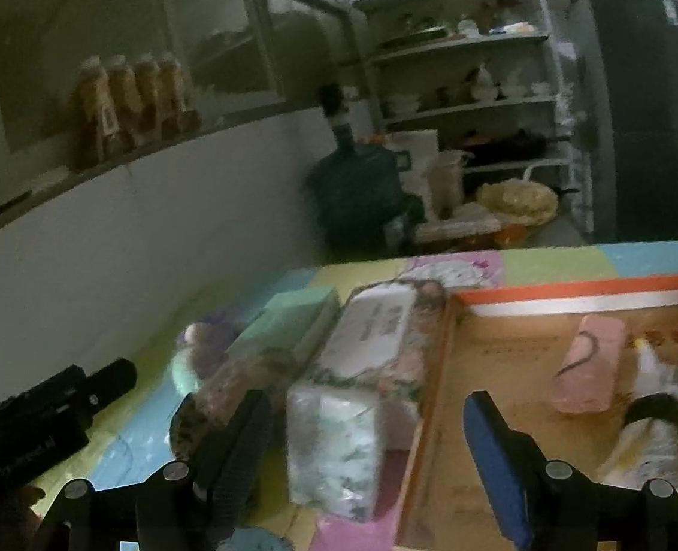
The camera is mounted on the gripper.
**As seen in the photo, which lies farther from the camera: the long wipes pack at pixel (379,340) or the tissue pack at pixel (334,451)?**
the long wipes pack

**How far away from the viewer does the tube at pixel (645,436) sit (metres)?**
0.128 metres

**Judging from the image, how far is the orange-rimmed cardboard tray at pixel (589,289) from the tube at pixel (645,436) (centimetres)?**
16.2 centimetres

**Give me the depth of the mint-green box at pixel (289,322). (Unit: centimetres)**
28.4 centimetres

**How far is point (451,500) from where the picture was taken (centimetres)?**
17.3 centimetres

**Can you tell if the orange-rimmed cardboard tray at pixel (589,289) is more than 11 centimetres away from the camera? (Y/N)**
Y

